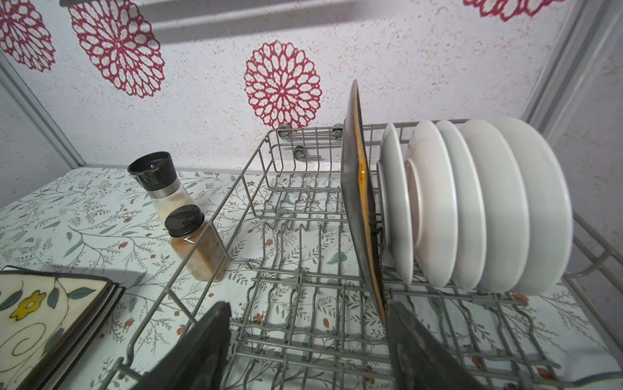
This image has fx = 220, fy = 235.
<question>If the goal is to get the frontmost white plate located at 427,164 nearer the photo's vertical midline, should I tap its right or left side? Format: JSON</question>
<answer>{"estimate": "right"}</answer>
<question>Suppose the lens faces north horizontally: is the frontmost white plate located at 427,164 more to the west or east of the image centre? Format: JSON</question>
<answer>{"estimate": "east"}</answer>
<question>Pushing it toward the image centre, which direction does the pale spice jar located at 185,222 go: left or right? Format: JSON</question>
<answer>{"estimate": "right"}</answer>
